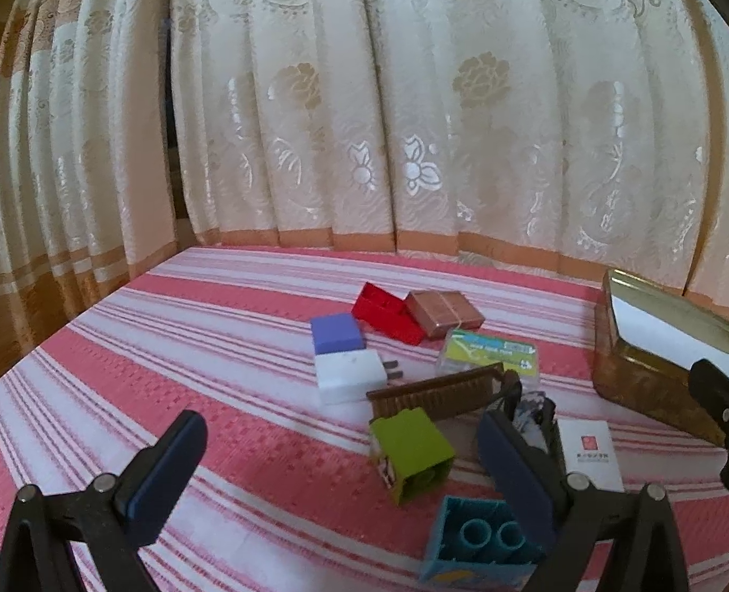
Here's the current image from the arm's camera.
the cream patterned curtain @ (402, 116) range from camera: 36 cm
excess range of the red-and-white striped tablecloth @ (190, 340) relative to the white charger plug @ (349, 376): 8 cm
farther from viewpoint the spot at pixel (220, 421) vs the copper-coloured case @ (445, 313): the copper-coloured case @ (445, 313)
the red brick @ (383, 310) depth value: 27 cm
lens-to-teal brick @ (477, 541) distance: 10 cm
real distance the green block @ (411, 453) to the white charger plug @ (349, 376): 8 cm
the purple-blue block @ (336, 331) camera distance: 26 cm
the brown brush @ (434, 394) distance from lens: 19 cm
